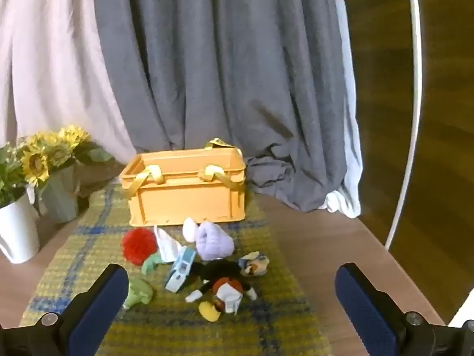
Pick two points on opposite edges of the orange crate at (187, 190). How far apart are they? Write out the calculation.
Real size ≈ 28.7 cm
Edges: (121, 186), (245, 179)
Apparent size = √((245 - 121)² + (186 - 179)²) = 124 px
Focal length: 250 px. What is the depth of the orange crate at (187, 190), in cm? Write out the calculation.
Distance = focal length × real size / apparent size = 250 × 28.7 / 124 = 57.9 cm
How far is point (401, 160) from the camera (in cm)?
42.7
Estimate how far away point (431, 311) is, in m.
0.307
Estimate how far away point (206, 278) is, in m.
0.388
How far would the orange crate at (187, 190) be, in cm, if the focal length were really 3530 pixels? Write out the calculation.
Distance = focal length × real size / apparent size = 3530 × 28.7 / 124 = 817.0 cm
